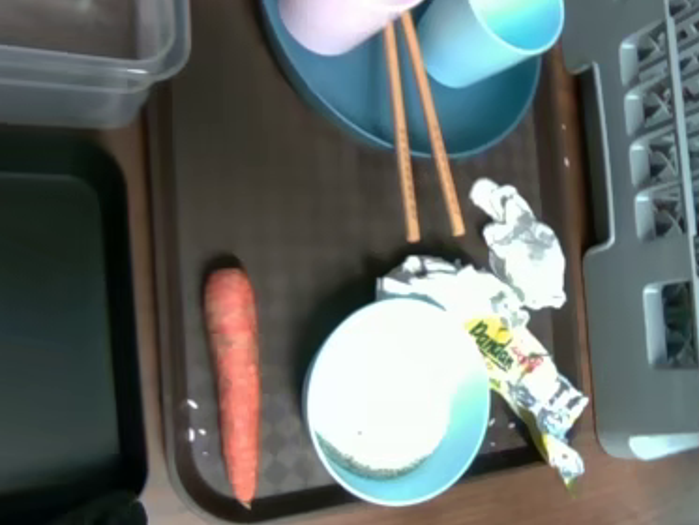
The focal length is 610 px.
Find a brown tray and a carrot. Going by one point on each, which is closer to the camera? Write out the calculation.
Brown tray: pixel (274, 192), depth ≈ 37.4 cm
Carrot: pixel (229, 289), depth ≈ 33.0 cm
Compare the depths: 33.0 < 37.4
Closer to the camera: carrot
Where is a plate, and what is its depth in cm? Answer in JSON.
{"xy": [342, 85], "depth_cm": 39.8}
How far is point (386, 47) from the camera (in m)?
0.380
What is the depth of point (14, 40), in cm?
31.0
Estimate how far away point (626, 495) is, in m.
0.508
